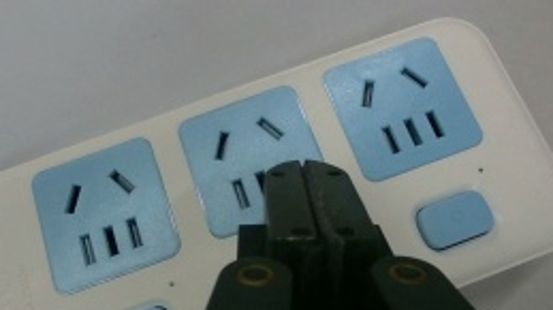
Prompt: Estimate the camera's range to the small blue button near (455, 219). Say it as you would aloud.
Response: twelve centimetres

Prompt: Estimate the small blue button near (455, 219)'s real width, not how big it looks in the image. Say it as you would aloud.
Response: one centimetre

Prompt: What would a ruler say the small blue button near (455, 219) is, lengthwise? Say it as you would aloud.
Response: two centimetres

